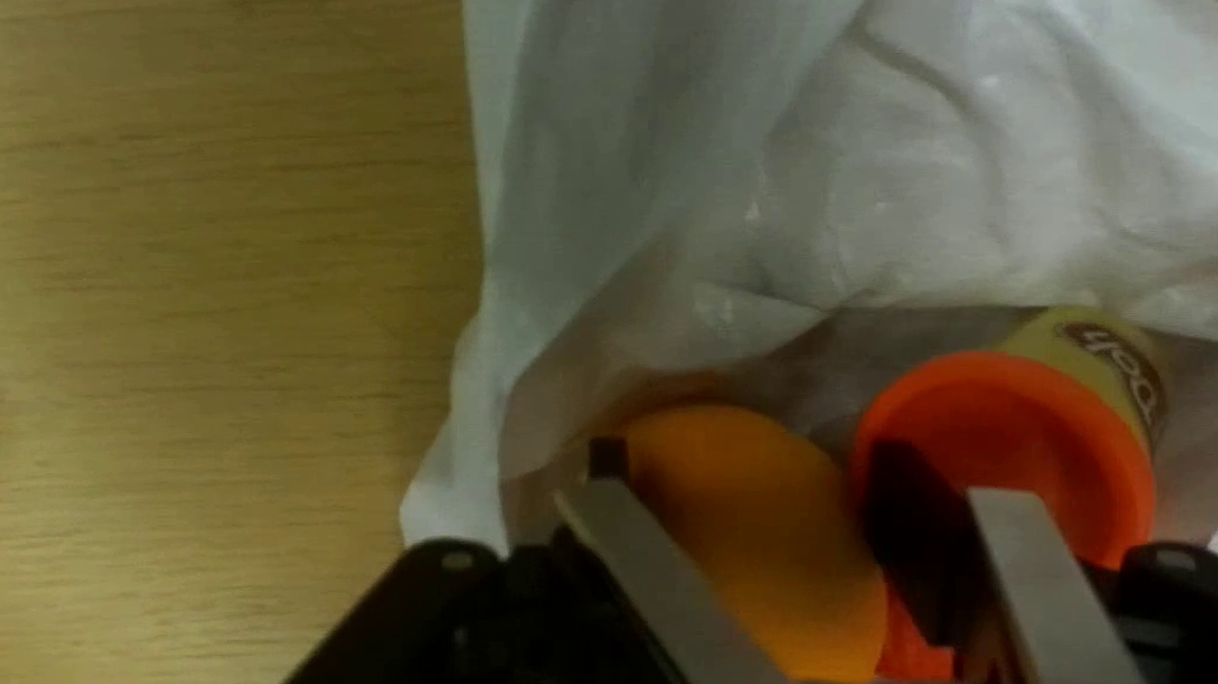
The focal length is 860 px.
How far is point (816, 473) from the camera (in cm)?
16.5
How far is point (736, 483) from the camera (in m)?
0.16
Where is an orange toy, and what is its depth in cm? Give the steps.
Pixel: (735, 482)
Edges: (679, 407), (878, 657)
Span in the image = √((878 − 679)² + (657 − 407)²) = 320 px
True span ≈ 5.8 cm
Distance = focal length × true span ÷ span in the image = 860 × 5.8 ÷ 320 = 15.6 cm
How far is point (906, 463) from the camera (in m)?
0.16
